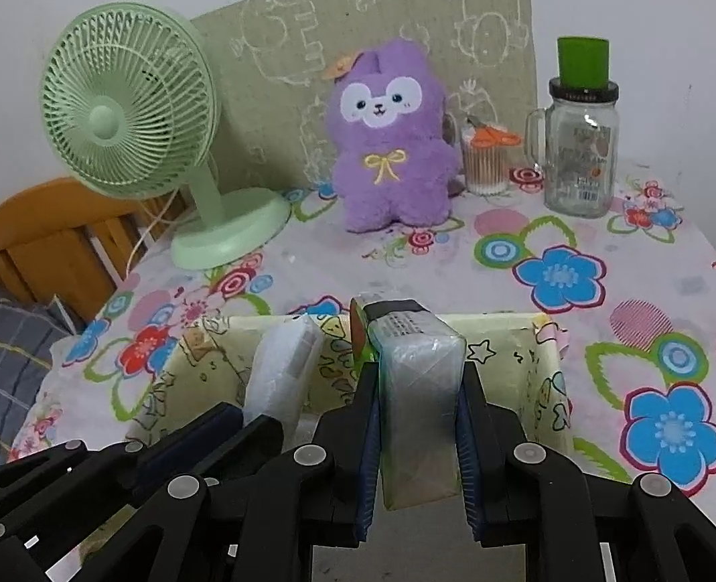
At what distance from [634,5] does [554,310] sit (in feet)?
1.317

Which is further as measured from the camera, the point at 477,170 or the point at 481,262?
the point at 477,170

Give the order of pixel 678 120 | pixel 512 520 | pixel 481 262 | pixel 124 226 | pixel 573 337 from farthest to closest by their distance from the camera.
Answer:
pixel 124 226
pixel 678 120
pixel 481 262
pixel 573 337
pixel 512 520

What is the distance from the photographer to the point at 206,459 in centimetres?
11.7

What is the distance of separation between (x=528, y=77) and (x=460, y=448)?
47.9 cm

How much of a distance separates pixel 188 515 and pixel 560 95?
40.5 centimetres

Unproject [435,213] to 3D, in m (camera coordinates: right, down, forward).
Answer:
(0.080, -0.080, 0.418)

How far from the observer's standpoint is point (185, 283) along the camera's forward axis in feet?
1.489

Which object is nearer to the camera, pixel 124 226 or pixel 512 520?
pixel 512 520

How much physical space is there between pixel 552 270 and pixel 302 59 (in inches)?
15.58

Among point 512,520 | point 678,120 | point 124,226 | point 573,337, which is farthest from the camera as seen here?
point 124,226

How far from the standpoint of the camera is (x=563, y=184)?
367 mm

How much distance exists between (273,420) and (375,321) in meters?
0.061

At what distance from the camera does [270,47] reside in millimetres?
461

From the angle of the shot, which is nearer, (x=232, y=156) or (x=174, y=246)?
(x=174, y=246)

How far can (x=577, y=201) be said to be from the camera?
36.7 centimetres

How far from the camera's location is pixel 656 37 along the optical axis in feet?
1.111

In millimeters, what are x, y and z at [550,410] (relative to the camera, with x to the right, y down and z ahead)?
(71, 46, 138)

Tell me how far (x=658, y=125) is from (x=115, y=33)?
2.101 ft

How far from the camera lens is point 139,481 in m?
0.108

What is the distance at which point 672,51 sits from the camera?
341 mm

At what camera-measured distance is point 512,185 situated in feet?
1.510

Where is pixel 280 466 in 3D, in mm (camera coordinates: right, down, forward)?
(-16, 35, 77)
